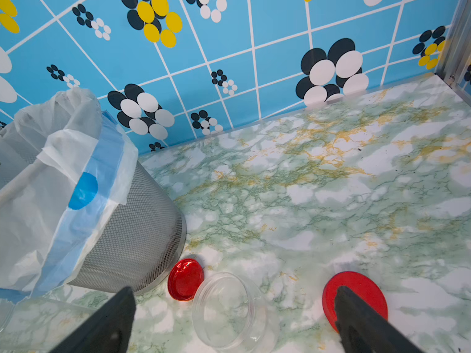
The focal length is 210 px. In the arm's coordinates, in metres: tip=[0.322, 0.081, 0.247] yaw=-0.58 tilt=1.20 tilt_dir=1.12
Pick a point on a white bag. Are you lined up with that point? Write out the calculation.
White bag: at (18, 207)
Where the gripper would land if lowered vertically: (291, 346)
Gap right in the picture ~ -0.196 m
Gap up in the picture ~ 0.078 m
Picture right, in the arm's axes = (cos(yaw), sin(yaw)) = (cos(-0.58), sin(-0.58)) = (0.836, -0.548)
Picture up, in the arm's axes = (-sin(yaw), cos(yaw)) = (0.548, 0.836)
Move = gap right * picture right + gap up * picture up = -0.196 * (0.836, -0.548) + 0.078 * (0.548, 0.836) = (-0.121, 0.173) m
Goal = tip + move = (0.322, 0.081) + (-0.121, 0.173) = (0.201, 0.254) m
Length of the move = sqrt((-0.121)**2 + 0.173**2) = 0.211 m
Lined up (within 0.02 m)? 0.211 >= 0.02, so no
